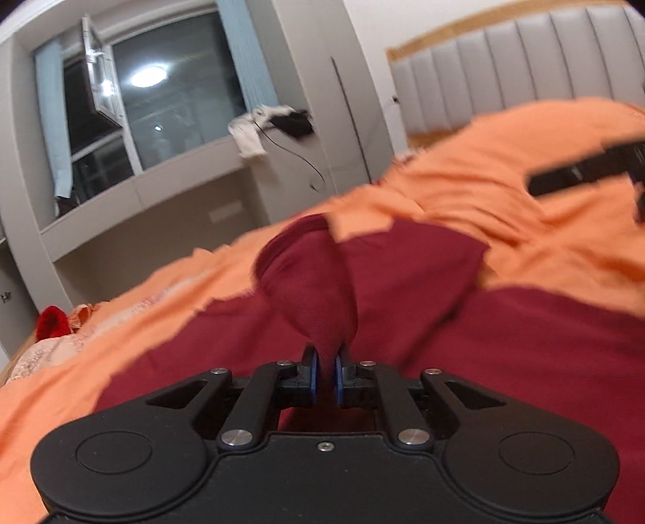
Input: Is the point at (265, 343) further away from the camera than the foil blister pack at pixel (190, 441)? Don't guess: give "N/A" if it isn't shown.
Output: N/A
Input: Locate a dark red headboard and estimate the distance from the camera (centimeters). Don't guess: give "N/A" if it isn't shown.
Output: N/A
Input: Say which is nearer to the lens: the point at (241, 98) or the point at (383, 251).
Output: the point at (383, 251)
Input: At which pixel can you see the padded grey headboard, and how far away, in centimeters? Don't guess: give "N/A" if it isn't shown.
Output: (515, 65), 79cm
